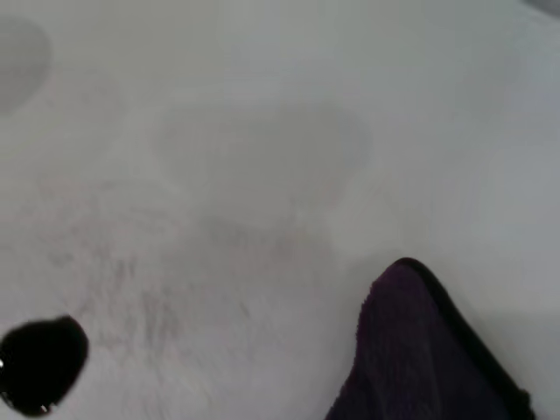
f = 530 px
- Work out how far the surface at 6,398 is from the camera's viewpoint. Measure in metres. Tell me briefly.
- Measured from the camera, the surface at 6,398 is 0.216m away.
- How far does the surface at 328,206 lie from the point of view of this shot (metres)? Tell me briefly.
- The distance between the lens and the surface at 328,206 is 0.249m.
- camera to the surface at 229,247 distance pls
Measure in metres. Tell me briefly.
- The depth of the surface at 229,247 is 0.242m.
